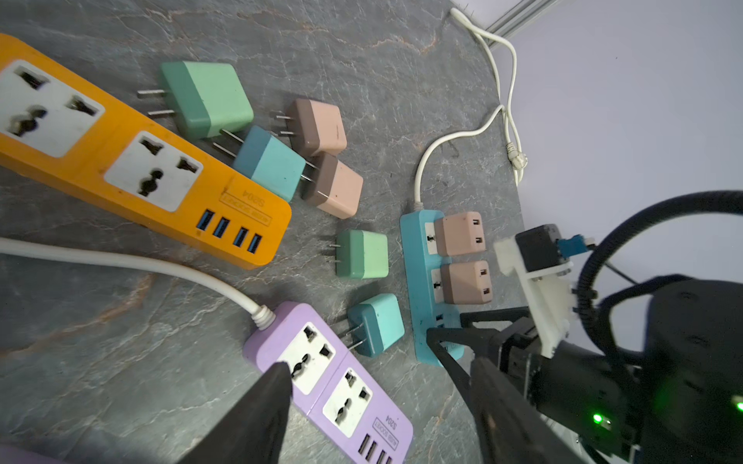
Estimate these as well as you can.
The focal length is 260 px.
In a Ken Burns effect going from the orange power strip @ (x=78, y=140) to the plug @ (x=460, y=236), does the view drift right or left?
right
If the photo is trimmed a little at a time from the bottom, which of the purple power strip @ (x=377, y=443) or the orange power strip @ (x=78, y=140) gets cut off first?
the purple power strip
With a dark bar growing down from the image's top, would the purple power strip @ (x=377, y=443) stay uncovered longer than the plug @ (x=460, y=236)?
yes
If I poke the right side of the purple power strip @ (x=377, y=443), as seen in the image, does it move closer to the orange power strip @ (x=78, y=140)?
yes
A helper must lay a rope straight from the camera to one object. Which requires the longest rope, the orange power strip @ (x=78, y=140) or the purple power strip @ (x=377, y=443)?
the purple power strip
